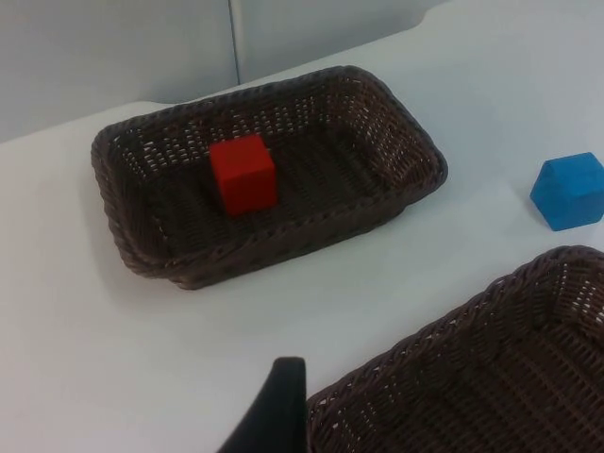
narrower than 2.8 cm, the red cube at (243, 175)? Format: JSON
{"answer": false}
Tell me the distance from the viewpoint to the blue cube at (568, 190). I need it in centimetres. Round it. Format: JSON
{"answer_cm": 53}
